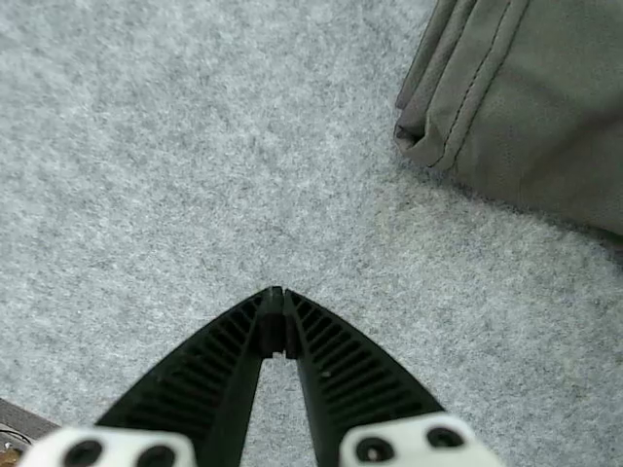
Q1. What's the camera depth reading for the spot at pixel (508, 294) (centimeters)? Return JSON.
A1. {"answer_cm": 21.5}

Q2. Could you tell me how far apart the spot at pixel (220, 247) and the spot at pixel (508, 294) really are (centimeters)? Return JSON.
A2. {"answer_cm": 14.0}

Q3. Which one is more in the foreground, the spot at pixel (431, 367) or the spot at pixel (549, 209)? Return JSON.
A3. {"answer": "spot at pixel (549, 209)"}

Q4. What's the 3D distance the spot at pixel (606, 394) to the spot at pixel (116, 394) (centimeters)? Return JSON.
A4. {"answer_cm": 26.8}

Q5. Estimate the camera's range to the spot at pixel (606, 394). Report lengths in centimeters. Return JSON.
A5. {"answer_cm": 24.0}

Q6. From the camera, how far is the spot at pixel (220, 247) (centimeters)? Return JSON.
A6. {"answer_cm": 20.7}

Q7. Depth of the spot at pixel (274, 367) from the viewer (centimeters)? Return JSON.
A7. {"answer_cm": 23.4}

